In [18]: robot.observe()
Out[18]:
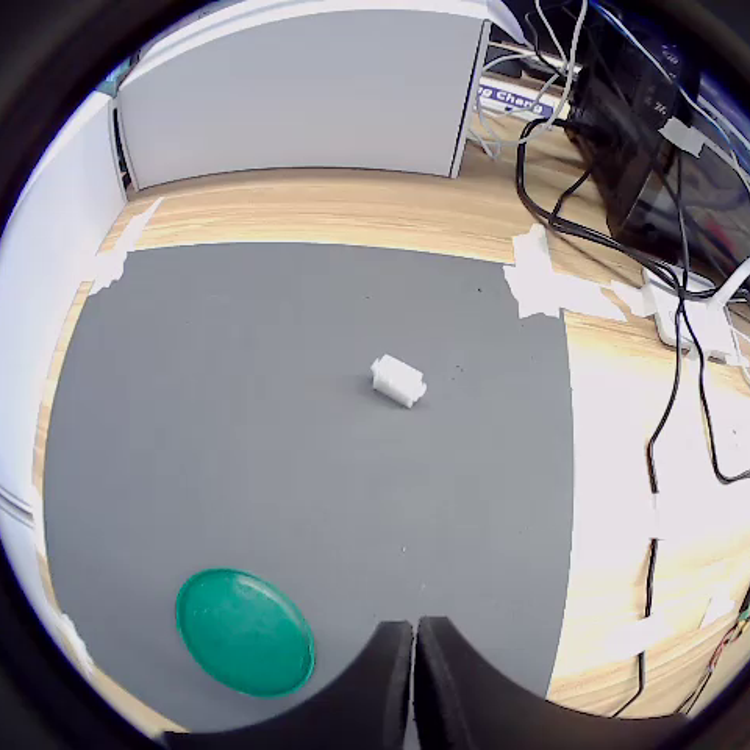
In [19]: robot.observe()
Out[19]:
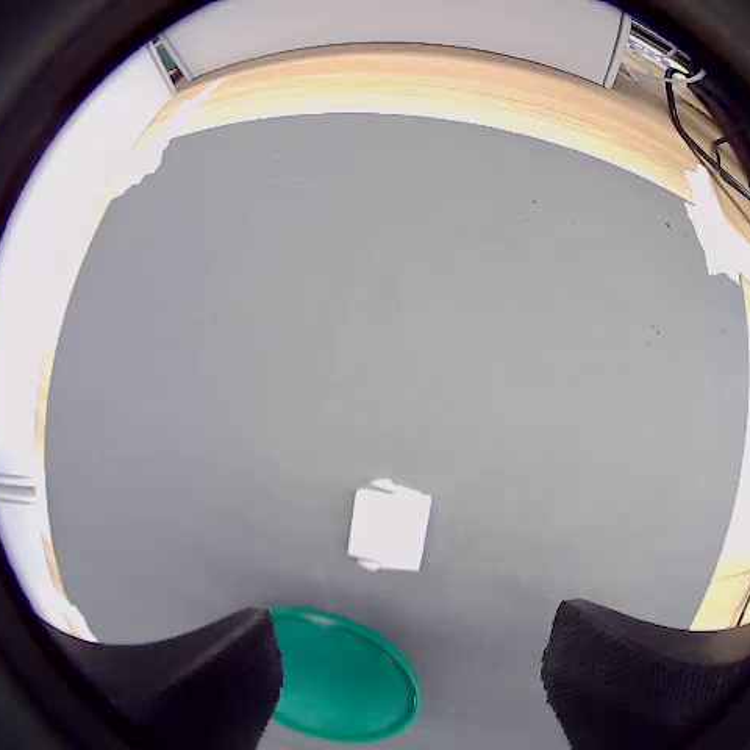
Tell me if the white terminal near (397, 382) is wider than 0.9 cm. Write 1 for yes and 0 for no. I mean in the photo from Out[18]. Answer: 1
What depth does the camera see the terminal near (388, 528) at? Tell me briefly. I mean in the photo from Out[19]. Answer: The depth is 15 cm.
